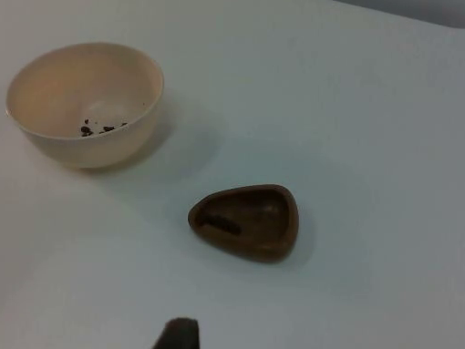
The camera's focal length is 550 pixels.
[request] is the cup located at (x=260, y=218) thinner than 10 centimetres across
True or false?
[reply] true
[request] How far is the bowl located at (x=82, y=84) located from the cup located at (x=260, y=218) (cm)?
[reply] 24.3 centimetres
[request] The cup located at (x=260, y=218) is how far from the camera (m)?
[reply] 0.493 metres
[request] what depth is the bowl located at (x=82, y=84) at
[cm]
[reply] 58.2 centimetres
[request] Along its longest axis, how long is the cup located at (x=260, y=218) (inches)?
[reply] 3.7 inches
